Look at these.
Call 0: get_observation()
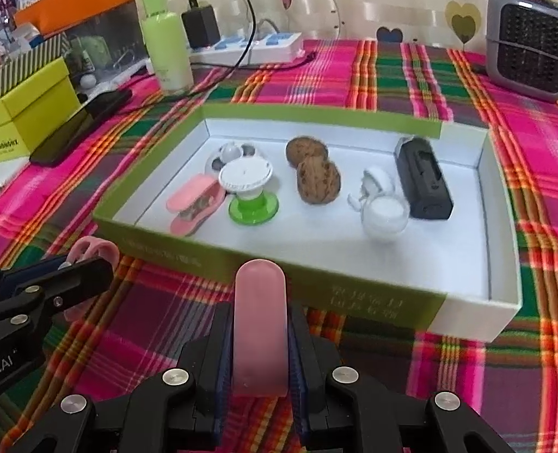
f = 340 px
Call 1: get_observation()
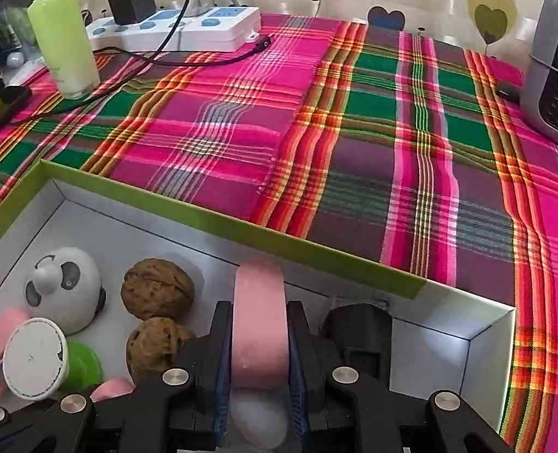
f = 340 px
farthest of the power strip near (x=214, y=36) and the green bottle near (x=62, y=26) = power strip
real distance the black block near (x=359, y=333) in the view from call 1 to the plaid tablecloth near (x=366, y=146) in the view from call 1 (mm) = 125
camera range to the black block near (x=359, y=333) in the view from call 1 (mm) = 107
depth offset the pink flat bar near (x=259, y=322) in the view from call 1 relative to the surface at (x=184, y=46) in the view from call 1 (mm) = -185
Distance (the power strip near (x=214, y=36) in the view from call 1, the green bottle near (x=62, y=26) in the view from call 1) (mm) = 143
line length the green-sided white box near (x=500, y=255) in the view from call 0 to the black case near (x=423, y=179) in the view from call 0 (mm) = 68
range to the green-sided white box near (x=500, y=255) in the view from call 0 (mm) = 151
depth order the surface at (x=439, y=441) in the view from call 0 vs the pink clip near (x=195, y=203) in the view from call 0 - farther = pink clip near (x=195, y=203) in the view from call 0
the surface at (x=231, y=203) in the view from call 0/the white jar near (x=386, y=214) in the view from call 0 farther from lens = surface at (x=231, y=203) in the view from call 0
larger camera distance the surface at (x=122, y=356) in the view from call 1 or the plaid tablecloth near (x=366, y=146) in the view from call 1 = plaid tablecloth near (x=366, y=146) in the view from call 1
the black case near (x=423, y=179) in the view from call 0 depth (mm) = 193
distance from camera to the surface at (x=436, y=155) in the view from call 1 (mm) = 191
